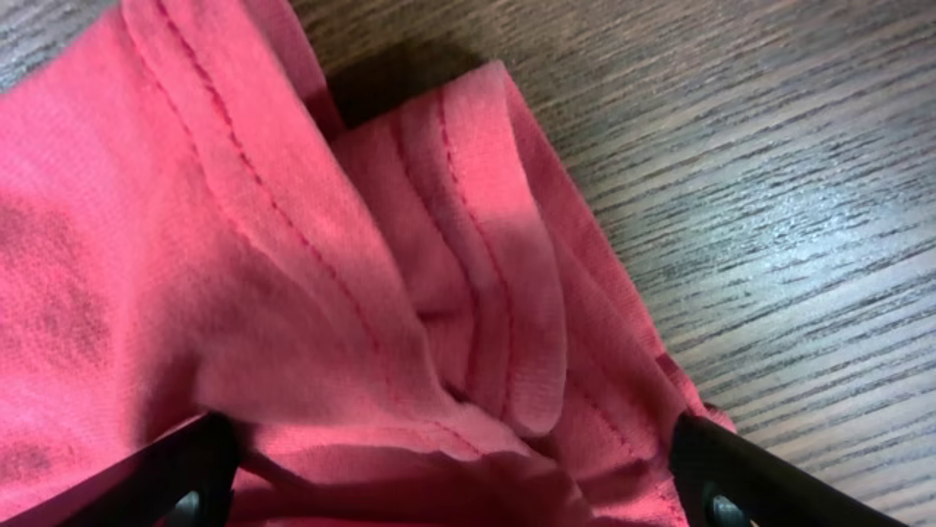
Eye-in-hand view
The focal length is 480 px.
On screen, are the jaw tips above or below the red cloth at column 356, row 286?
Below.
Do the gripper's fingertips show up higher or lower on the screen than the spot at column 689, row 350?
Lower.
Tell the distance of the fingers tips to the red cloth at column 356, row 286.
4.0 centimetres.
